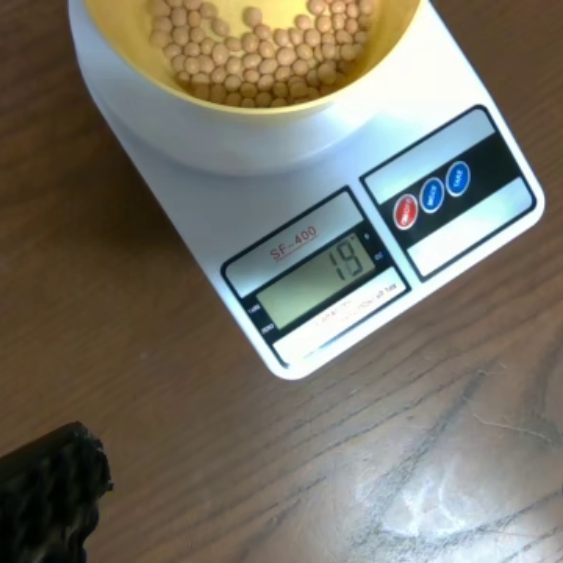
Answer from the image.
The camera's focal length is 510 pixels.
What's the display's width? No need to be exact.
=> 0.02 m
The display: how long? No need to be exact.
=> 0.05 m
